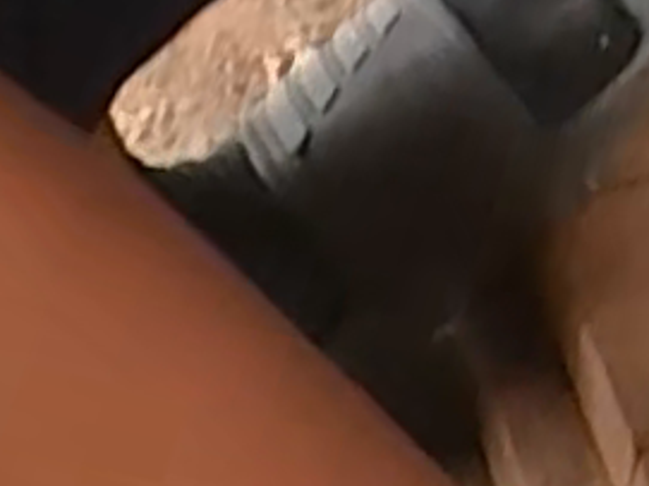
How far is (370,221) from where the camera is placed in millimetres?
515

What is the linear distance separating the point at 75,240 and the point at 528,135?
0.239 meters

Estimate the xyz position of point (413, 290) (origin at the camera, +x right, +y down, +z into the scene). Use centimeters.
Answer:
(3.0, 1.6, 52.5)

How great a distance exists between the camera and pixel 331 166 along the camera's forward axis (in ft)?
1.657

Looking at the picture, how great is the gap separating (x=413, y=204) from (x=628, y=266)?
2.86 inches

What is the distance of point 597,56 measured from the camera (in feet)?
1.558

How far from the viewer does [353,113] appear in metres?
0.488

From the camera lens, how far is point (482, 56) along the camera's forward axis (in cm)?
47.9

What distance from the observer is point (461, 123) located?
1.587 ft

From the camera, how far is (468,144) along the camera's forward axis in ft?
1.605

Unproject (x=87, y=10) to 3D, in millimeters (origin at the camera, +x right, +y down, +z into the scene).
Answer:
(-61, -60, 417)

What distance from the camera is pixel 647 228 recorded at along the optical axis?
0.487 metres

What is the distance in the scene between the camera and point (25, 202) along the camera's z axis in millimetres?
261

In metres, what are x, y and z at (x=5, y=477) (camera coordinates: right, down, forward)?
(-0.054, 0.040, 0.278)
